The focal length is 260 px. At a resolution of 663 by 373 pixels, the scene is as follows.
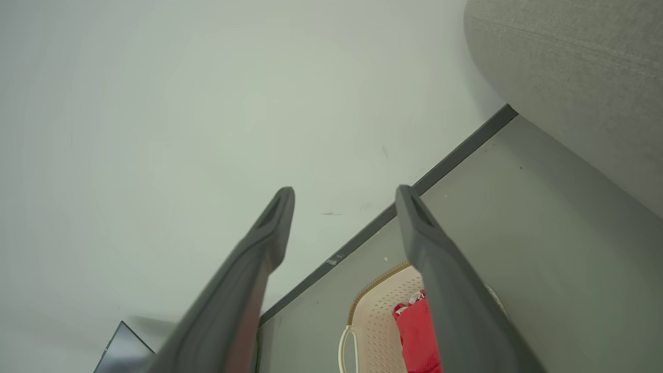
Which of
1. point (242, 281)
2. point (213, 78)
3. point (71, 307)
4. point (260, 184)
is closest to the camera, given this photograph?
point (242, 281)

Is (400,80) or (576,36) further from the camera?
(400,80)

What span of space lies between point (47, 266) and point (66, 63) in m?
0.853

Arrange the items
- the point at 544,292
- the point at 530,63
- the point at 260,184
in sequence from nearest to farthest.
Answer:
the point at 530,63 < the point at 544,292 < the point at 260,184

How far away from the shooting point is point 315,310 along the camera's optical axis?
94.8 cm

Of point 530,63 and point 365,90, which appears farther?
point 365,90

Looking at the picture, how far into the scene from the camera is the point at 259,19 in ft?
1.465

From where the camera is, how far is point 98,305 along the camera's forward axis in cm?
108.9

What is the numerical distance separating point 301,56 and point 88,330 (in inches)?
68.34

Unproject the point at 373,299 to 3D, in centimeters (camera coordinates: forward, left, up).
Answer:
(55.9, -9.2, -25.2)

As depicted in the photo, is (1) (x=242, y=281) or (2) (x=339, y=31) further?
(2) (x=339, y=31)

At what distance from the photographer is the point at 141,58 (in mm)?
477

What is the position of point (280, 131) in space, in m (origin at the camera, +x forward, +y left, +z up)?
(0.594, 0.116, 0.120)

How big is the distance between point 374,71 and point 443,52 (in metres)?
0.137

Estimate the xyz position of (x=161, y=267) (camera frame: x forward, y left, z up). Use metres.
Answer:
(0.918, 0.615, -0.303)

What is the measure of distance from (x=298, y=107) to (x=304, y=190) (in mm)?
246

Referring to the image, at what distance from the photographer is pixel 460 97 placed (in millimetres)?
568

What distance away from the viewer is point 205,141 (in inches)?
23.58

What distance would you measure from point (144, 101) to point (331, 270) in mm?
780

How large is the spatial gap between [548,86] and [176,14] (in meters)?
0.554

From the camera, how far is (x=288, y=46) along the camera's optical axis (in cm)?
47.7

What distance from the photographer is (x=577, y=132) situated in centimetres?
27.5

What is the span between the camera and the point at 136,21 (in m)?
0.437
